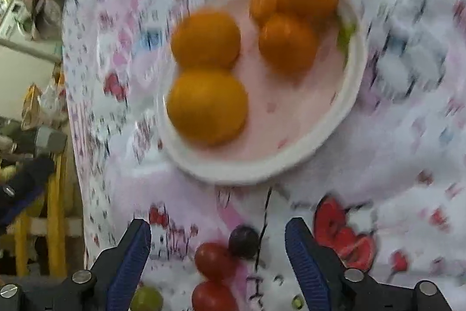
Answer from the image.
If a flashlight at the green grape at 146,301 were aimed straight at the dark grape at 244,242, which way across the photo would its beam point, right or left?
Right

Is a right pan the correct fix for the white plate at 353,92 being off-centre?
Yes

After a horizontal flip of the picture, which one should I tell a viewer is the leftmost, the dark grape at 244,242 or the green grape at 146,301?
The dark grape

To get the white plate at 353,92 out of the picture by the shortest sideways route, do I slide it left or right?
Right

